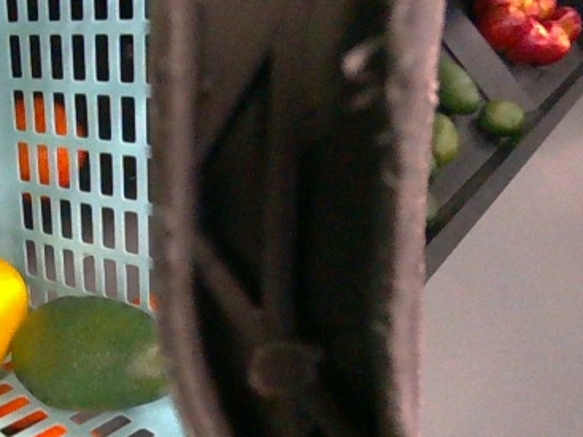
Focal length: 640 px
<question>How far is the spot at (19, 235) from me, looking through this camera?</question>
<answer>about 32.1 cm</answer>
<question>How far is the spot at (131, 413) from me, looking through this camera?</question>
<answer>about 27.4 cm</answer>
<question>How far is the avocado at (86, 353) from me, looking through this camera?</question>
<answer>about 26.7 cm</answer>
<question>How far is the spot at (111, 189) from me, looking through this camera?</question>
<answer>about 28.7 cm</answer>
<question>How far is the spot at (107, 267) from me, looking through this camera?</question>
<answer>about 29.9 cm</answer>
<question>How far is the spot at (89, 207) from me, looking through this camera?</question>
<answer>about 33.0 cm</answer>
